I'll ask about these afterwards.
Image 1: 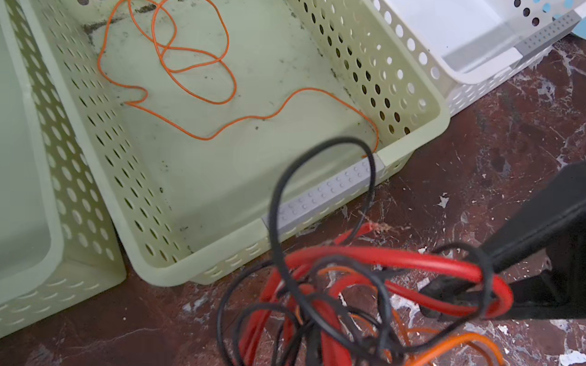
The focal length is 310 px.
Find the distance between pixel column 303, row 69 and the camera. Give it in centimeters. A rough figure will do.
about 32cm
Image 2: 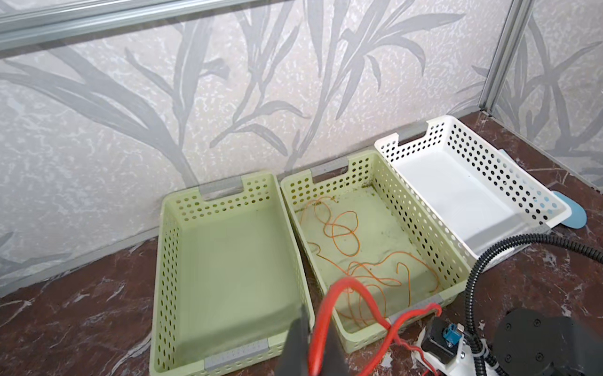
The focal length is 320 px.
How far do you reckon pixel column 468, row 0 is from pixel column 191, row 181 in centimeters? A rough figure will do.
about 69cm
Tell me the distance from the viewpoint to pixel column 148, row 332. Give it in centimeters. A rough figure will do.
about 53cm
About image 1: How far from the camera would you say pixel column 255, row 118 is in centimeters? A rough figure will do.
about 30cm
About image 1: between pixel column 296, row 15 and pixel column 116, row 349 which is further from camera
pixel column 296, row 15
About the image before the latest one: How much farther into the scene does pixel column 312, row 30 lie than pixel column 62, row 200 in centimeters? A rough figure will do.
about 14cm
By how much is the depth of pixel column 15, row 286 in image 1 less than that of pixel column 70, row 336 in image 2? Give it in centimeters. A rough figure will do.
37cm
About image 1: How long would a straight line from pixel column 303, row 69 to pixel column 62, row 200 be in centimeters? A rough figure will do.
about 22cm
